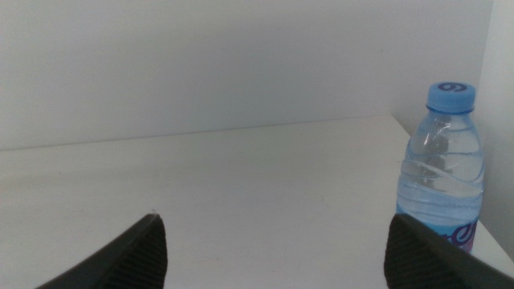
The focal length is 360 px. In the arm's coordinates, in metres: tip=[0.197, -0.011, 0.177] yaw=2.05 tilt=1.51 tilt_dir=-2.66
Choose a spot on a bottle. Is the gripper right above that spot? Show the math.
Bottle: pixel (439, 192)
Where the gripper would land: below the image
Error right in the image ~ 0.122 m
Error up in the image ~ 0.139 m
Image right, in the arm's axes = (cos(yaw), sin(yaw)) = (cos(2.05), sin(2.05)) = (-0.461, 0.887)
Image up, in the arm's axes = (-sin(yaw), cos(yaw)) = (-0.887, -0.461)
Move = error right * image right + error up * image up = 0.122 * (-0.461, 0.887) + 0.139 * (-0.887, -0.461) = (-0.180, 0.044) m
Goal = tip + move = (0.197, -0.011) + (-0.180, 0.044) = (0.017, 0.033) m
Distance to move = sqrt((-0.180)**2 + 0.044**2) = 0.185 m
Lined up (within 0.02 m)? 0.185 >= 0.02, so no
